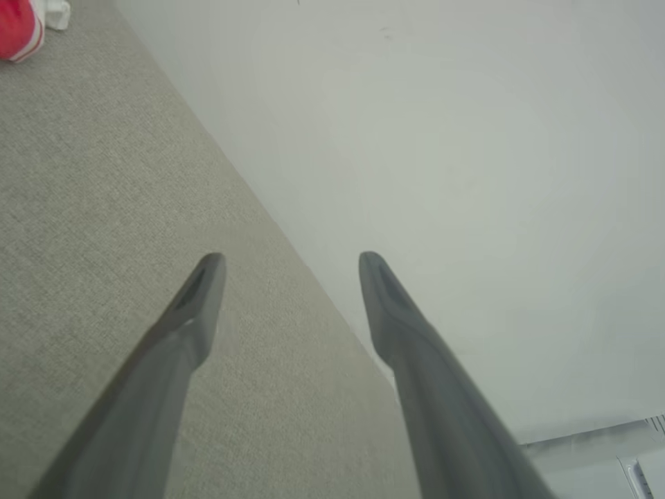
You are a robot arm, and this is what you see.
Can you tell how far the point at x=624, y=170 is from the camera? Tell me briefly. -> 62.8 cm.
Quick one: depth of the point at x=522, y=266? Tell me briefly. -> Somewhere near 74.6 cm.
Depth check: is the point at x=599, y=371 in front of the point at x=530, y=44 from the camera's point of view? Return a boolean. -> false
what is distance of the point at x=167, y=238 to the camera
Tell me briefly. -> Looks like 24.8 cm.
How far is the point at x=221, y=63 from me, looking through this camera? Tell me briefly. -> Depth: 52.5 cm.
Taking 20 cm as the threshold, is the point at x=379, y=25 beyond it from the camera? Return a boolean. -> true
